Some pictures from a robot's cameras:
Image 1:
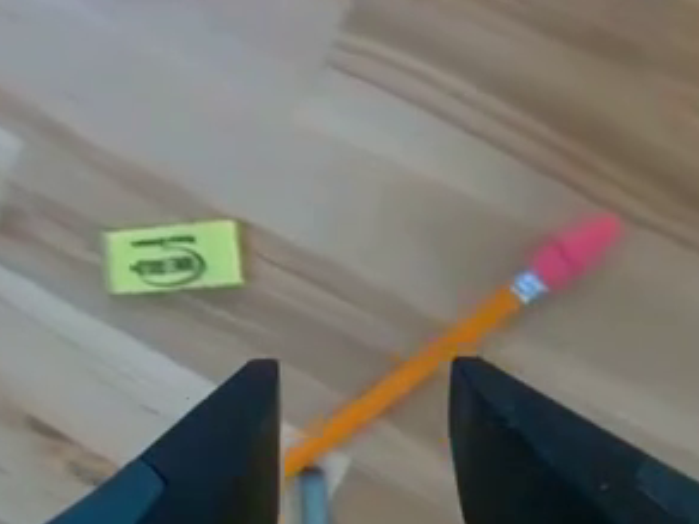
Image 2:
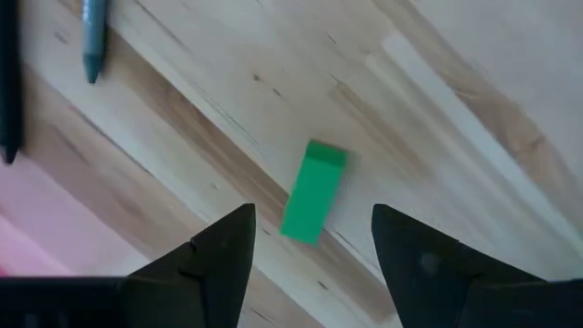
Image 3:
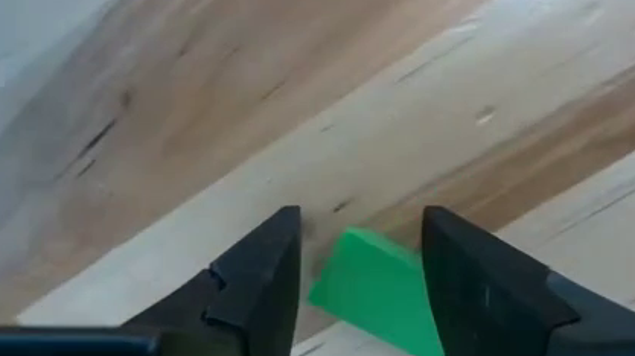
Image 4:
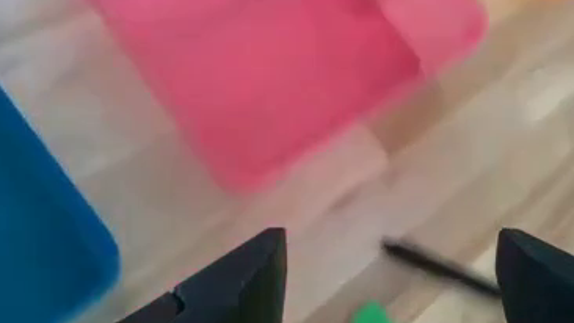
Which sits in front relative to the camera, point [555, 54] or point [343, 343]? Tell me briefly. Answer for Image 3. point [555, 54]
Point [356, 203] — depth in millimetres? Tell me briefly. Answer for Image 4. Point [356, 203] sits about 317 mm away.
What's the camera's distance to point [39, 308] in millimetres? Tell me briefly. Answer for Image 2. It's 34 mm away.
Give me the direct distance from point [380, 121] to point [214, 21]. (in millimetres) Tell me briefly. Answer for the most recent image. Roughly 125 mm in a straight line.
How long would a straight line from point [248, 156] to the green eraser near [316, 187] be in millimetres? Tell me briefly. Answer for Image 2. Straight line: 37 mm.
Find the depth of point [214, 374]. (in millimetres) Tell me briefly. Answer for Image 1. 250 mm or so.
